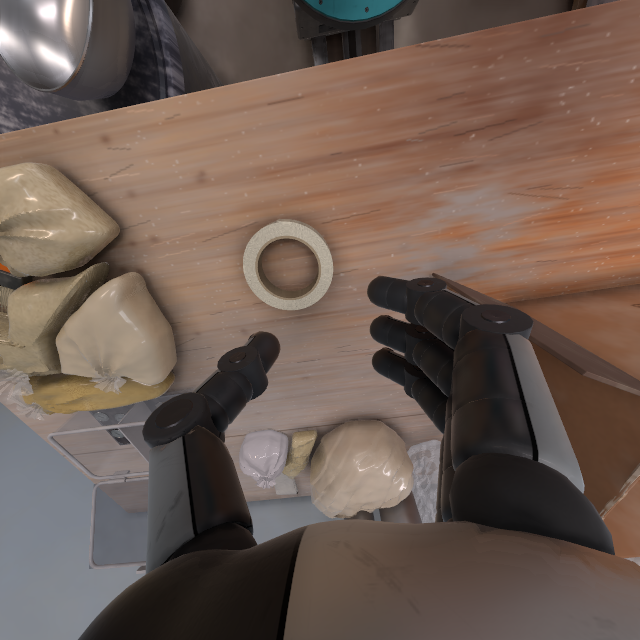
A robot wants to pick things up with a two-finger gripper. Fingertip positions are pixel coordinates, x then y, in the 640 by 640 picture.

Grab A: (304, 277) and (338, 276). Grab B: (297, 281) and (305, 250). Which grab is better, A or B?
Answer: A

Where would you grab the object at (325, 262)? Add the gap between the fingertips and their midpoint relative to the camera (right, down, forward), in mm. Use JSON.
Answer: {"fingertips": [[239, 246], [271, 258]], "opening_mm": 42, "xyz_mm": [-82, -87, 302]}

